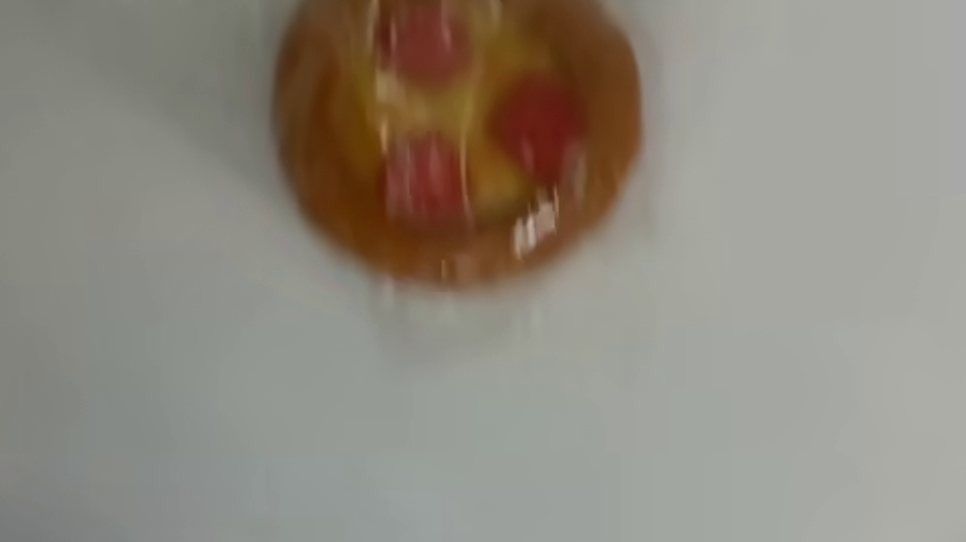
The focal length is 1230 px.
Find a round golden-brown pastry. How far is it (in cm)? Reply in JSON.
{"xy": [458, 97], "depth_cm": 24.4}
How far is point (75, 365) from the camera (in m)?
0.269
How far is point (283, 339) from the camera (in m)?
0.271
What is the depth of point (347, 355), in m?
0.273
